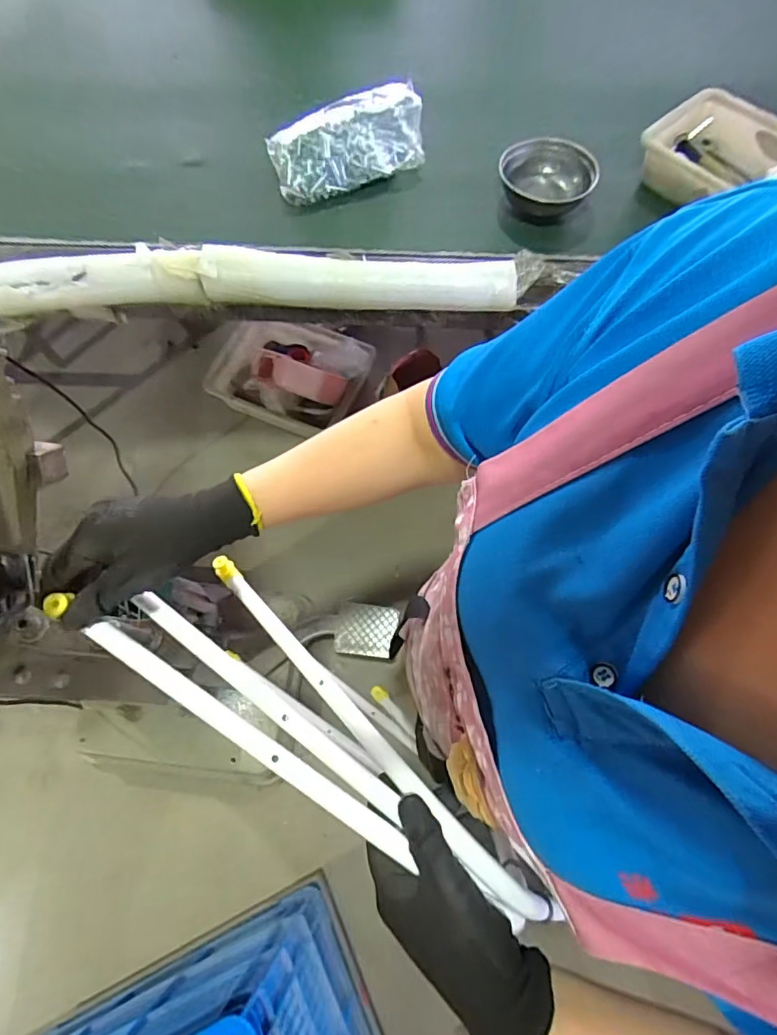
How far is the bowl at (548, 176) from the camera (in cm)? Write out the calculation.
Edges: (498, 176), (600, 176)
Physical size ≈ 16.2 cm
Size in the image = 600 - 498 = 102 px
Focal length ≈ 510 px
Depth = focal length · physical size / size in the image = 510 · 16.2 / 102 = 81.0 cm
